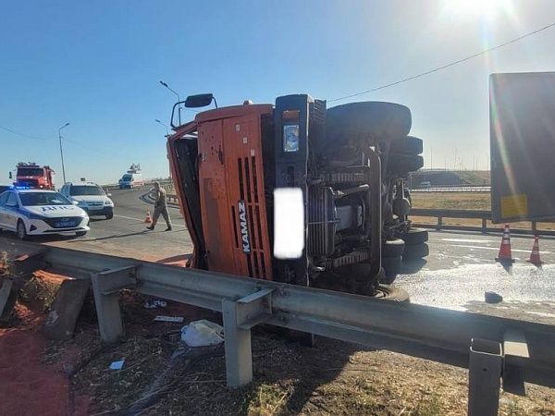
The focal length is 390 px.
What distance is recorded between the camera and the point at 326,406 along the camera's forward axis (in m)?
2.89

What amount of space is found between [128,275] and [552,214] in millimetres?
3638

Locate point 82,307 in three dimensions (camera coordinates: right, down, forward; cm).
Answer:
(-228, 116, 456)

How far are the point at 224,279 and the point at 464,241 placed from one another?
33.4ft

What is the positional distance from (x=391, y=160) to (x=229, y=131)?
8.92 feet

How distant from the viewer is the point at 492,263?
27.8ft

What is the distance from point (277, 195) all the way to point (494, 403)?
235cm

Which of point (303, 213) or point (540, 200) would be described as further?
point (303, 213)

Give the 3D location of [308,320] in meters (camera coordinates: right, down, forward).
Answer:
(0.22, 0.81, 2.84)

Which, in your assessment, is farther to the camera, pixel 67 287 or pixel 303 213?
pixel 67 287

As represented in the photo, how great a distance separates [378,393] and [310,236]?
1520mm

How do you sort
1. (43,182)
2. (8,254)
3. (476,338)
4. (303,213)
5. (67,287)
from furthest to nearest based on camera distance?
(43,182)
(8,254)
(67,287)
(303,213)
(476,338)

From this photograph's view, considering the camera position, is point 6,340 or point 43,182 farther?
point 43,182

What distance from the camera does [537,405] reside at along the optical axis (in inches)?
115

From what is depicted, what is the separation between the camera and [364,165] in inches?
191

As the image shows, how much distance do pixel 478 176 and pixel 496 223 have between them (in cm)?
8236

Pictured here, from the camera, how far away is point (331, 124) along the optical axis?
4239mm

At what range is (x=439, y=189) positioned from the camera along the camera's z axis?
5922cm

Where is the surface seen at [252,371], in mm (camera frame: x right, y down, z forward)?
(-203, 1337, 3229)

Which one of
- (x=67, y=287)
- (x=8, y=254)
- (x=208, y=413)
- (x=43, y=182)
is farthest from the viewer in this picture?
(x=43, y=182)

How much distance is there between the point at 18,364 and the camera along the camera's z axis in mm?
3667

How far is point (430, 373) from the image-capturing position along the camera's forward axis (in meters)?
3.44

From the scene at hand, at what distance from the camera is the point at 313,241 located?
3.96 metres
